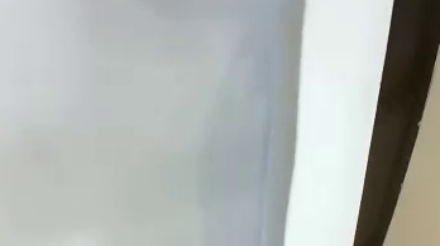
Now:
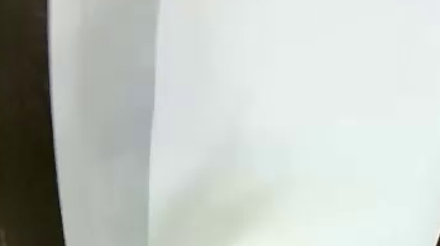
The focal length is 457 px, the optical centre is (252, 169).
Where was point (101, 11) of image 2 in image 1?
out of view
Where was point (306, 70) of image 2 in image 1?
[190, 34]
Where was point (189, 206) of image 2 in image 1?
[87, 183]
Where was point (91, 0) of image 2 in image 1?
out of view
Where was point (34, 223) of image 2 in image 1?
out of view
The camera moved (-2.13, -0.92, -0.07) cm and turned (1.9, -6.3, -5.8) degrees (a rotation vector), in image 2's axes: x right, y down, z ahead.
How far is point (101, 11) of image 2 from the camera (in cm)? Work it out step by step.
Match in image 1: out of view, so can't triangulate
Estimated depth ~ 13.1 cm
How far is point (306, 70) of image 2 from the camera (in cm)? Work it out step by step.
Match in image 1: (190, 34)
Lens distortion: too large to triangulate
Estimated depth ~ 17.8 cm
